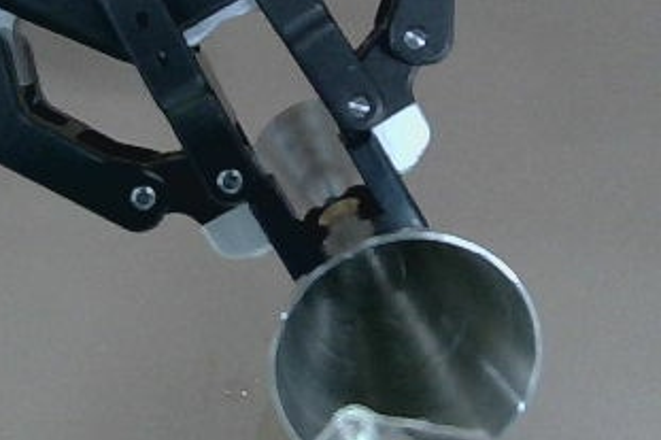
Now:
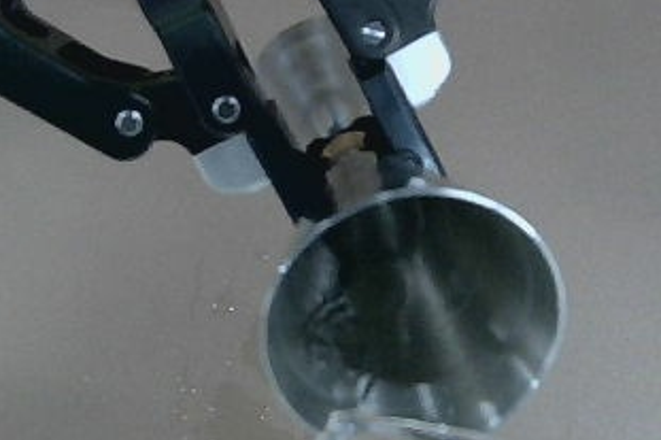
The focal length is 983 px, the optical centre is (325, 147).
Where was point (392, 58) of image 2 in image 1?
[377, 129]
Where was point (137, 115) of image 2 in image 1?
[150, 191]
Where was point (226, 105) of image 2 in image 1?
[230, 177]
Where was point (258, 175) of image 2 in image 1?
[261, 241]
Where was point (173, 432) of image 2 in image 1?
out of view
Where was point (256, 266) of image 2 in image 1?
[265, 350]
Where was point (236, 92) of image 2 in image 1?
[239, 166]
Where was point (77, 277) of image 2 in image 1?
[95, 368]
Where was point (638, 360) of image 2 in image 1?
[639, 426]
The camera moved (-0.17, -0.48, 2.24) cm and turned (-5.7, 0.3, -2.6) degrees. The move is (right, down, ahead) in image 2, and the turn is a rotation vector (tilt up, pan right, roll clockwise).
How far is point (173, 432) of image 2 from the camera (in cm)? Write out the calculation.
Same point in image 1: out of view, so can't triangulate
Depth ≈ 37.9 cm
